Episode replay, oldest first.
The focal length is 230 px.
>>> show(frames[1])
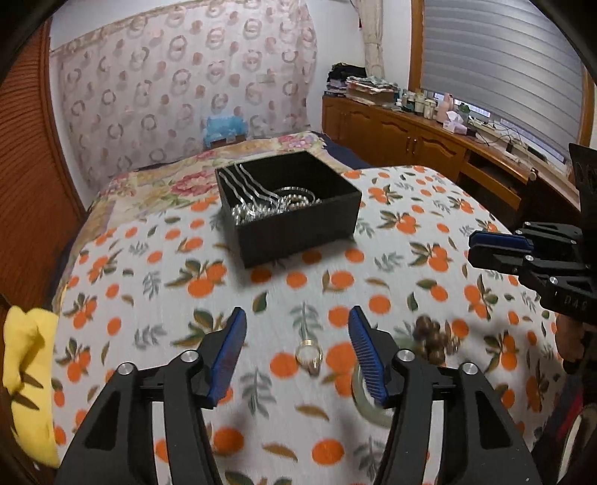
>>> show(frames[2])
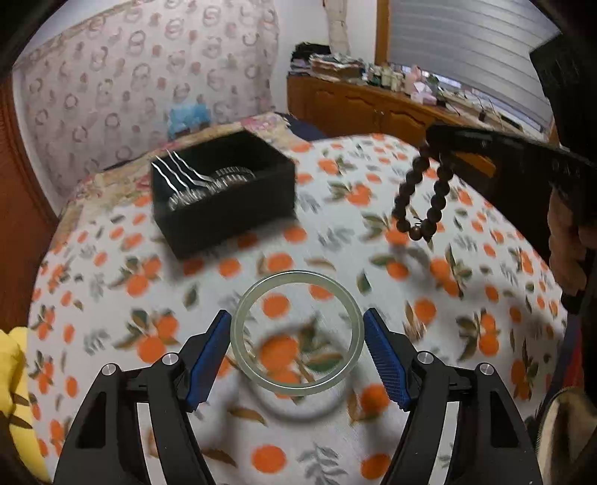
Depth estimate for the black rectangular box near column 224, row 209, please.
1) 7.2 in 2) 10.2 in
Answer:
1)
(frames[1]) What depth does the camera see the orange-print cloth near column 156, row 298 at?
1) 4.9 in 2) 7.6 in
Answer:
2)
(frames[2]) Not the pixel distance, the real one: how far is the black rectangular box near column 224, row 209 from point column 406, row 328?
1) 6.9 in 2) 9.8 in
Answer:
1)
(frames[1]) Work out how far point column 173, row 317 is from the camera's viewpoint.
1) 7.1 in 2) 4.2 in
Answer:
1)
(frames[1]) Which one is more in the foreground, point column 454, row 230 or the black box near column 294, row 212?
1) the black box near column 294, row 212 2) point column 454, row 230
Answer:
1)
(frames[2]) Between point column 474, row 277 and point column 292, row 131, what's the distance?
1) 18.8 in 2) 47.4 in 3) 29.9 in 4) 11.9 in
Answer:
2)
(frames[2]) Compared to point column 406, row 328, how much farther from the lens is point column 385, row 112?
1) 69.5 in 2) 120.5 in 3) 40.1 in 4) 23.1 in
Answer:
3)
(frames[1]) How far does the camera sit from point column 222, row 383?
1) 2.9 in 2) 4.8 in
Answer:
1)
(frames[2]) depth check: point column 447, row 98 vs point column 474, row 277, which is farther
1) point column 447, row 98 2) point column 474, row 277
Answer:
1)
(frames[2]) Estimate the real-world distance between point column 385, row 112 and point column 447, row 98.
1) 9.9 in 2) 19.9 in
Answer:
2)
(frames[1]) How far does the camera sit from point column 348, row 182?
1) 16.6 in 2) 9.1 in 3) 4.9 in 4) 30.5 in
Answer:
2)
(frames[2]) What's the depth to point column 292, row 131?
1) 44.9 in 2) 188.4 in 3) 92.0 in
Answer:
1)
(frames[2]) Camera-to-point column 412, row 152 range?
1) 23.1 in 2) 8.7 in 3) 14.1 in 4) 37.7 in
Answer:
3)
